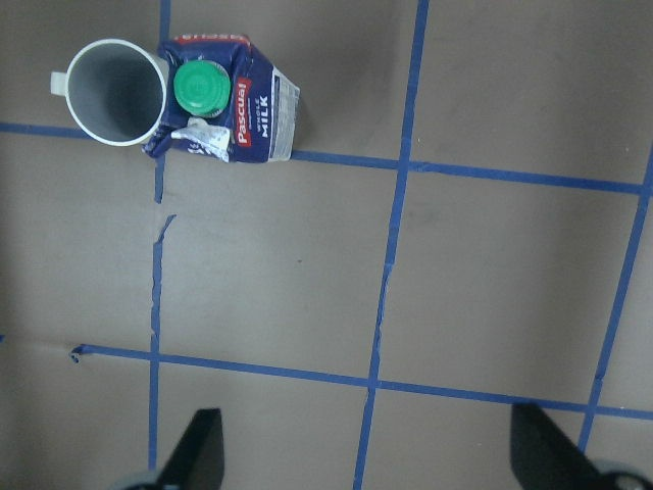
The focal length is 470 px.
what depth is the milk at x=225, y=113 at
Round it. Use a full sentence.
The distance from the camera to the milk at x=225, y=113 is 28 cm.
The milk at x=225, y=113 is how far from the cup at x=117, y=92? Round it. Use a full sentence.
The Euclidean distance from the cup at x=117, y=92 to the milk at x=225, y=113 measures 23 cm.
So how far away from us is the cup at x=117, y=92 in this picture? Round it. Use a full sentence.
The distance from the camera to the cup at x=117, y=92 is 45 cm.
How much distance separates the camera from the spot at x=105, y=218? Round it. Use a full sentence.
Measured from the camera, the spot at x=105, y=218 is 50 cm away.
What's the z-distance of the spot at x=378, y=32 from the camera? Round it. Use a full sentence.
Along the camera's viewing axis, the spot at x=378, y=32 is 44 cm out.
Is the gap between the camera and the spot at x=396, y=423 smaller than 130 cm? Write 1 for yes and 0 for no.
1
